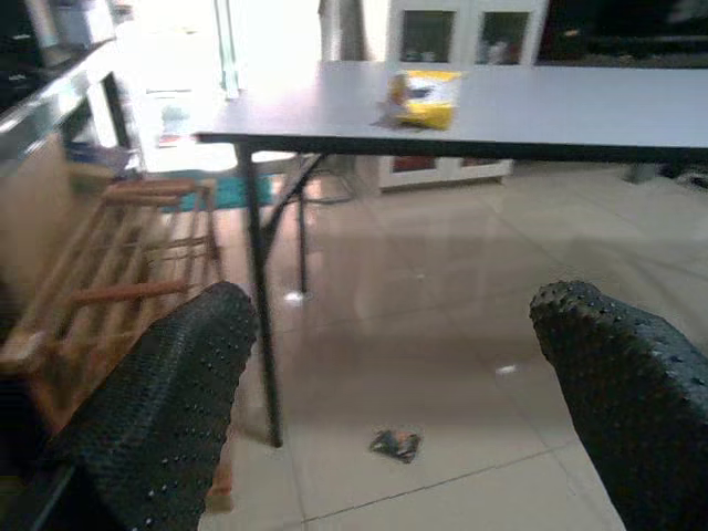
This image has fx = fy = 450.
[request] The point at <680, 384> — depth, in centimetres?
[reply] From the viewpoint of this photo, the point at <680, 384> is 6.2 centimetres away.
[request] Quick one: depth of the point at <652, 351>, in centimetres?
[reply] The camera sees the point at <652, 351> at a depth of 6.8 centimetres.
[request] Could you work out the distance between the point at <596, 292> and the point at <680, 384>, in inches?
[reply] Going straight from the point at <596, 292> to the point at <680, 384> covers 1.1 inches.
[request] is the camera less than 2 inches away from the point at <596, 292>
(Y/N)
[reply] N
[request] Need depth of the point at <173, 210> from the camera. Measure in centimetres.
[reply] The distance from the camera to the point at <173, 210> is 91.5 centimetres.
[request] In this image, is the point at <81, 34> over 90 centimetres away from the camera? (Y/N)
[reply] Y
